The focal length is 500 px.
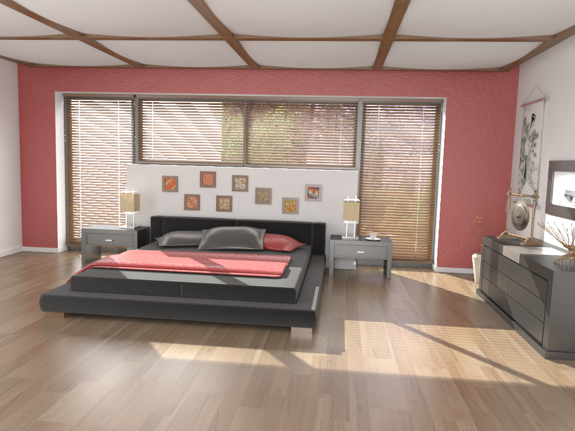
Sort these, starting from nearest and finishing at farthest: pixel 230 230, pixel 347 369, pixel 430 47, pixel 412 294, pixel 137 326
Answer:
1. pixel 347 369
2. pixel 137 326
3. pixel 430 47
4. pixel 412 294
5. pixel 230 230

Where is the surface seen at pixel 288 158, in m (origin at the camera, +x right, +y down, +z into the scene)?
(0.01, -0.73, 6.34)

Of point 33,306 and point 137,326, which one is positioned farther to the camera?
point 33,306

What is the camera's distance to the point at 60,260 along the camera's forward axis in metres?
6.15

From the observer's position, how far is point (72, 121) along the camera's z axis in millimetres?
6654

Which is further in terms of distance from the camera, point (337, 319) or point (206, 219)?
point (206, 219)

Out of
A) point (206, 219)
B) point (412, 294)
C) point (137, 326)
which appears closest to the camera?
point (137, 326)

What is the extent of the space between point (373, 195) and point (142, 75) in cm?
326

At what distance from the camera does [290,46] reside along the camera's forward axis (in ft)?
15.1

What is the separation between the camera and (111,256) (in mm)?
4638

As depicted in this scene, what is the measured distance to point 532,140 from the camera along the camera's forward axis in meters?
5.25

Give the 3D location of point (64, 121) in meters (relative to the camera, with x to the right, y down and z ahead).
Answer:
(-2.97, -1.25, 6.64)

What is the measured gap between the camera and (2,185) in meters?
6.22

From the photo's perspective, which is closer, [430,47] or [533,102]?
[430,47]

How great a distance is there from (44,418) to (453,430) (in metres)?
2.00

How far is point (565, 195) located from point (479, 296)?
1257mm

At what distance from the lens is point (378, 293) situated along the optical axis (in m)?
5.00

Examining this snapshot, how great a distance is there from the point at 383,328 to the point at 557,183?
2.29 m

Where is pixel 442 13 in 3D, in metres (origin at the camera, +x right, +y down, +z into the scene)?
(1.08, -1.41, 3.47)

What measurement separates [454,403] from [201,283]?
6.78 feet

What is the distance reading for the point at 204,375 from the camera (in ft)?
9.74

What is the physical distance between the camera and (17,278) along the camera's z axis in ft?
17.0

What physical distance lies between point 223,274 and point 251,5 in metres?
2.14
